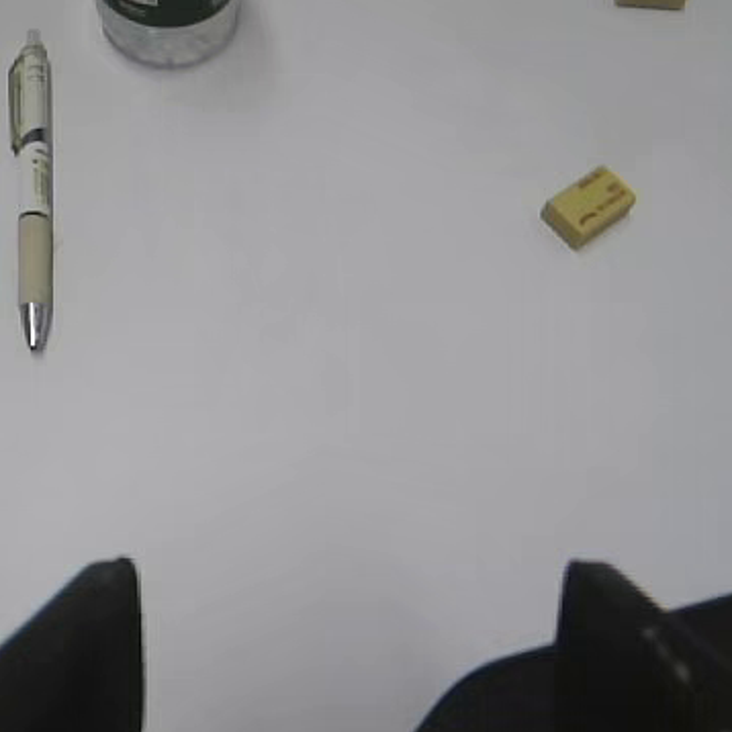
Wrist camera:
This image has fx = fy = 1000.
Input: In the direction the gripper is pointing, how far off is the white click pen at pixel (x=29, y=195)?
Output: 28.0 cm
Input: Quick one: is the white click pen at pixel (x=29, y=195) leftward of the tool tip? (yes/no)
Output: yes
